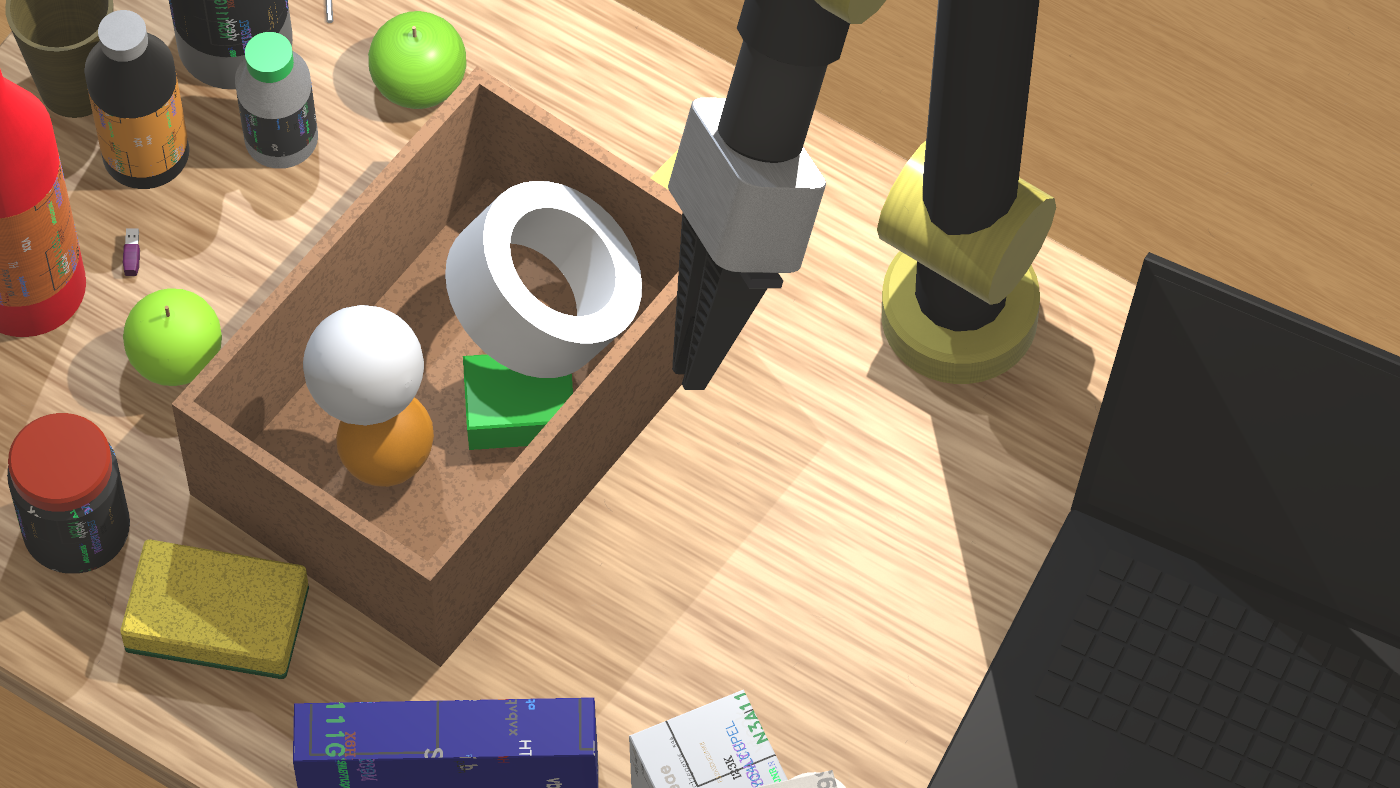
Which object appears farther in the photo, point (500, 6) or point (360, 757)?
point (500, 6)

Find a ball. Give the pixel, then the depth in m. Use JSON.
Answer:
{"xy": [363, 365], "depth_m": 3.208}

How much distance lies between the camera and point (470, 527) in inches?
124.68

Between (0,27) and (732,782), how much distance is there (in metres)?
1.603

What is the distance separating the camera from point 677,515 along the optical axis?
3.304m

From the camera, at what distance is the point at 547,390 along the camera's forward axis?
3309 mm

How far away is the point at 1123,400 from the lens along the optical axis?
10.589ft

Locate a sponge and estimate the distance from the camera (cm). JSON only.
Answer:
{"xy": [215, 609], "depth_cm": 324.5}

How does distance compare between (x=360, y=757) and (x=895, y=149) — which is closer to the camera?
(x=360, y=757)

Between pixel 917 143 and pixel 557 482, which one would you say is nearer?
pixel 557 482

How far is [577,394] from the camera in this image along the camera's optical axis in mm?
3209

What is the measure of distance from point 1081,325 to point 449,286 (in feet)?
1.333

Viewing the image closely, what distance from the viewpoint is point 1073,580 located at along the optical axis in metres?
3.267

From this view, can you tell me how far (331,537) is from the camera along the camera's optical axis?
10.514 ft

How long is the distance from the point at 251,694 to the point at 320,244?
0.918 feet

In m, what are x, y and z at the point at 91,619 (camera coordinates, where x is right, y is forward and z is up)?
(-0.376, 3.273, -0.140)

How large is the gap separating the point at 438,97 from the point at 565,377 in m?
0.225

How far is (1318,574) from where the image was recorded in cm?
323.8

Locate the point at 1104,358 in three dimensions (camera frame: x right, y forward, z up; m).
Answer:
(0.256, 3.355, 0.023)
